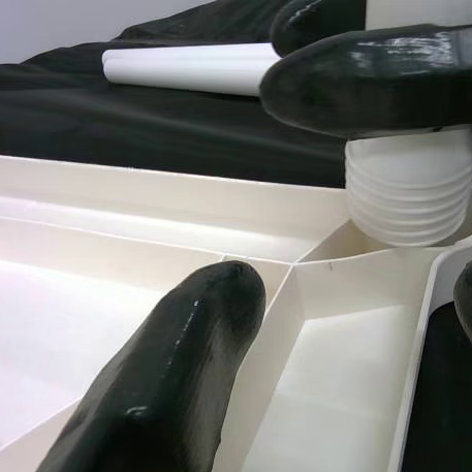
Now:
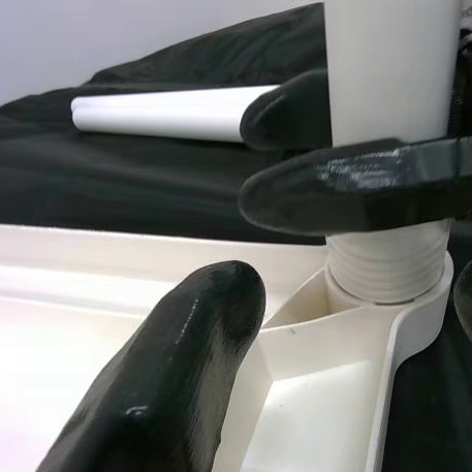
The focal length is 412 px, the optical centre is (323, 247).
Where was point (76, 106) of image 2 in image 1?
[108, 58]
